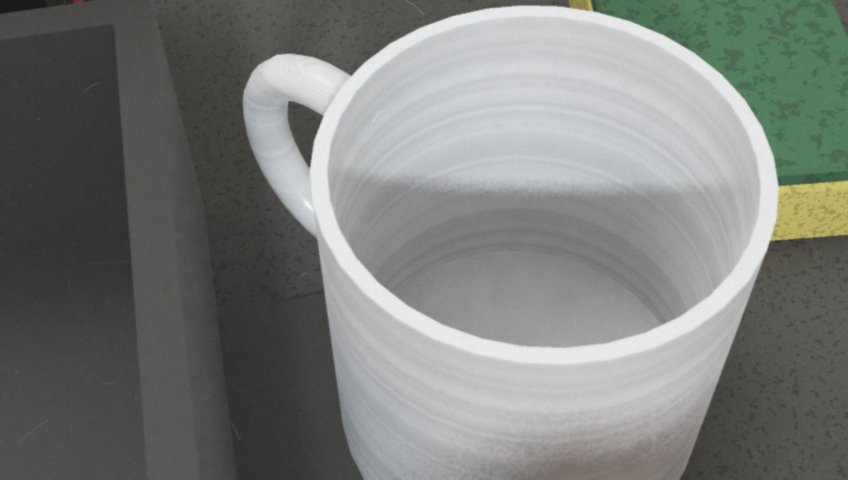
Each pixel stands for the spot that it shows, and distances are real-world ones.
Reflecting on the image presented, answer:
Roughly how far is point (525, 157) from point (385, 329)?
0.08m

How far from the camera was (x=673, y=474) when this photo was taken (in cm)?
25.4

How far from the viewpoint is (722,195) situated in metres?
0.24

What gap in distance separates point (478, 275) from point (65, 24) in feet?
0.38

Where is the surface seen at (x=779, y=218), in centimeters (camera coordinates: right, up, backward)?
(9.0, 0.5, -30.1)

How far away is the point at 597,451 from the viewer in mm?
218

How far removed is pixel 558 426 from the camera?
0.681 feet

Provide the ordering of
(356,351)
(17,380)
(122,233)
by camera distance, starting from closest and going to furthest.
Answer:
(356,351) < (17,380) < (122,233)

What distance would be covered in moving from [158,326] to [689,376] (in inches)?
3.69

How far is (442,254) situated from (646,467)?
8.5 centimetres

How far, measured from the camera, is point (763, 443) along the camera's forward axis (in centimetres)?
27.6

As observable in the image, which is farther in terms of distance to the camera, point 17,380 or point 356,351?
point 17,380

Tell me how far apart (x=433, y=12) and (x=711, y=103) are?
15.0cm

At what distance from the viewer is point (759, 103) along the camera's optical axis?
0.985ft

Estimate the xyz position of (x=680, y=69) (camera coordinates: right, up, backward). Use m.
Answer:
(0.050, 0.033, -0.233)

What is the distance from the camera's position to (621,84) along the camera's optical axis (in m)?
0.25

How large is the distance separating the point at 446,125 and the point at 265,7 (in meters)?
0.13

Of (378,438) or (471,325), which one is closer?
(378,438)

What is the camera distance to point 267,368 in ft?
0.94

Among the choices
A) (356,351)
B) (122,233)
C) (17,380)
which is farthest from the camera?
(122,233)

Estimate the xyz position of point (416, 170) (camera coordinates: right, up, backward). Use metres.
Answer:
(-0.002, 0.015, -0.265)

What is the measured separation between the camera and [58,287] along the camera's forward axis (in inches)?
11.84
